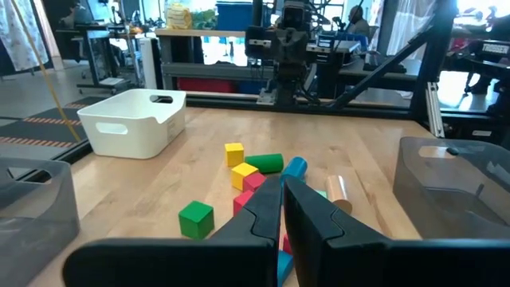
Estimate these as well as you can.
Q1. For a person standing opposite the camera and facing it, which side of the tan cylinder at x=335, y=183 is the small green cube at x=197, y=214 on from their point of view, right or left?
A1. right

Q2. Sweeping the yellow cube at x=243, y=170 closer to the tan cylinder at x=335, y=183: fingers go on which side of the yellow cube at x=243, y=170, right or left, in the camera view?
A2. left

